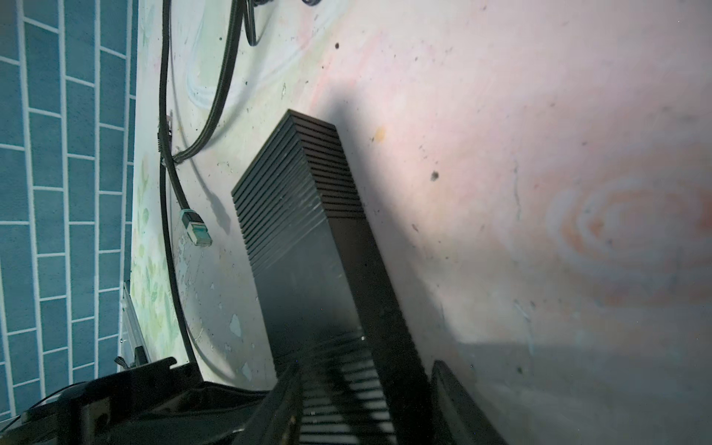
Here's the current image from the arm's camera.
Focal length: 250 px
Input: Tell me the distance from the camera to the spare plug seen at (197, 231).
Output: Approximately 205 millimetres.
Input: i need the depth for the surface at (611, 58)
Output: Approximately 64 millimetres.
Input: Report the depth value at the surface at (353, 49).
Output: Approximately 119 millimetres.
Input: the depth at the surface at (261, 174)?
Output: Approximately 122 millimetres.
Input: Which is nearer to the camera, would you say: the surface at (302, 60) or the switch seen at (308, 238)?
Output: The switch seen at (308, 238).
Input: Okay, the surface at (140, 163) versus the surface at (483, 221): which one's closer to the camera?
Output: The surface at (483, 221).
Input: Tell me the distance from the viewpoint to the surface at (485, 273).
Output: Approximately 85 millimetres.
